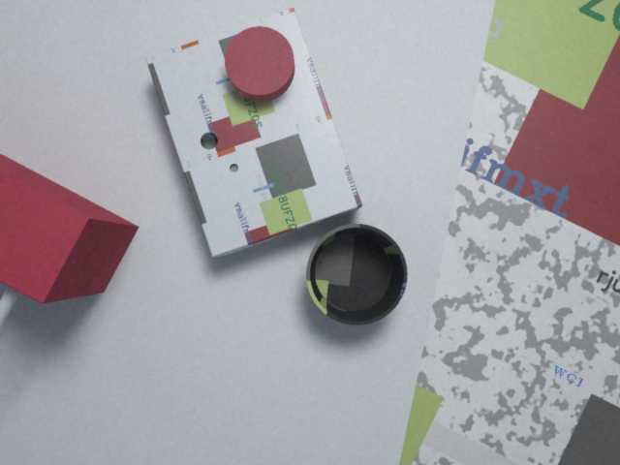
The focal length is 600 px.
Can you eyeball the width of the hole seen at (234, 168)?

About 5 mm

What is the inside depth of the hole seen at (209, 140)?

About 14 mm

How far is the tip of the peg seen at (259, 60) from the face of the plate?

About 13 mm

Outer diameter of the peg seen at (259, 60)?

About 36 mm

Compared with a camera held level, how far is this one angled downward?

About 88°

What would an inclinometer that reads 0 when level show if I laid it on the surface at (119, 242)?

About 90°

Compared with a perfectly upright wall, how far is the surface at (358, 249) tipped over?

About 90°

